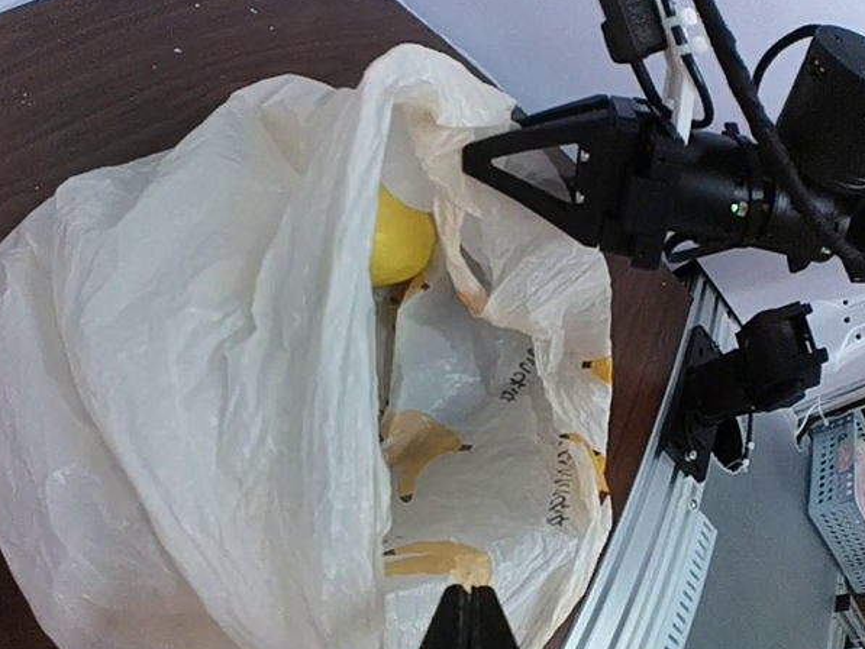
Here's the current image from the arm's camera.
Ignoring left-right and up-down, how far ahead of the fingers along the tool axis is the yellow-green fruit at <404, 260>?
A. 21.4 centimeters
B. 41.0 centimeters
A
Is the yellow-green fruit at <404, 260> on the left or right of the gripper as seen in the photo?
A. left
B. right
A
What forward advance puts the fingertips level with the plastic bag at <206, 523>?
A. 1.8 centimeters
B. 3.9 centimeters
B
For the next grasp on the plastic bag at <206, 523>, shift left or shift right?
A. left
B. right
A
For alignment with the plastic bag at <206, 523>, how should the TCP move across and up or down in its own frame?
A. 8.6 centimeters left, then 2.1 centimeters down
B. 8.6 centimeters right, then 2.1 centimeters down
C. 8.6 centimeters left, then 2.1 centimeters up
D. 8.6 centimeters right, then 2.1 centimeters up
A
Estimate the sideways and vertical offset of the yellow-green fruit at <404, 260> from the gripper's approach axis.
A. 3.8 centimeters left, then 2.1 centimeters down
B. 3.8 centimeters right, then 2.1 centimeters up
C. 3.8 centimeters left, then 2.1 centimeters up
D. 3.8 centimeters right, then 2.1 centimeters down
C
